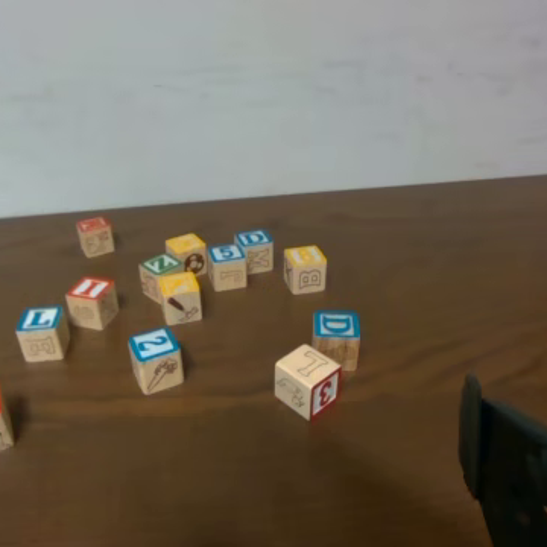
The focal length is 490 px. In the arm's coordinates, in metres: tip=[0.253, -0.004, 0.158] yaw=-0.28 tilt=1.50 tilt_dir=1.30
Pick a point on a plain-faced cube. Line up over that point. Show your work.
Plain-faced cube: at (307, 371)
Going straight down, the gripper lands: below the picture
Gap right in the picture ≈ 0.049 m
Gap up in the picture ≈ 0.178 m
Picture right, in the arm's axes = (cos(yaw), sin(yaw)) = (cos(-0.28), sin(-0.28)) = (0.961, -0.276)
Picture up, in the arm's axes = (-sin(yaw), cos(yaw)) = (0.276, 0.961)
Move = gap right · picture right + gap up · picture up = 0.049 · (0.961, -0.276) + 0.178 · (0.276, 0.961) = (0.096, 0.158) m
Goal = tip + move = (0.253, -0.004) + (0.096, 0.158) = (0.349, 0.154) m
Distance to move = √(0.096² + 0.158²) = 0.185 m
Already lined up (within 0.02 m)? 0.185 ≥ 0.02, so no
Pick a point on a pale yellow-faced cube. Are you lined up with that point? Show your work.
Pale yellow-faced cube: at (303, 257)
Going straight down, the gripper lands: below the picture
Gap right in the picture ≈ 0.069 m
Gap up in the picture ≈ 0.325 m
Picture right, in the arm's axes = (cos(yaw), sin(yaw)) = (cos(-0.28), sin(-0.28)) = (0.961, -0.276)
Picture up, in the arm's axes = (-sin(yaw), cos(yaw)) = (0.276, 0.961)
Move = gap right · picture right + gap up · picture up = 0.069 · (0.961, -0.276) + 0.325 · (0.276, 0.961) = (0.156, 0.293) m
Goal = tip + move = (0.253, -0.004) + (0.156, 0.293) = (0.409, 0.289) m
Distance to move = √(0.156² + 0.293²) = 0.332 m
Lined up (within 0.02 m)? 0.332 ≥ 0.02, so no
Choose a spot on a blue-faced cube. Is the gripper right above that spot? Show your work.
Blue-faced cube: at (43, 325)
Going straight down, the gripper lands: below the picture
Gap right in the picture ≈ -0.140 m
Gap up in the picture ≈ 0.240 m
Picture right, in the arm's axes = (cos(yaw), sin(yaw)) = (cos(-0.28), sin(-0.28)) = (0.961, -0.276)
Picture up, in the arm's axes = (-sin(yaw), cos(yaw)) = (0.276, 0.961)
Move = gap right · picture right + gap up · picture up = -0.140 · (0.961, -0.276) + 0.240 · (0.276, 0.961) = (-0.068, 0.269) m
Goal = tip + move = (0.253, -0.004) + (-0.068, 0.269) = (0.185, 0.265) m
Distance to move = √((-0.068)² + 0.269²) = 0.277 m
Lined up (within 0.02 m)? 0.277 ≥ 0.02, so no
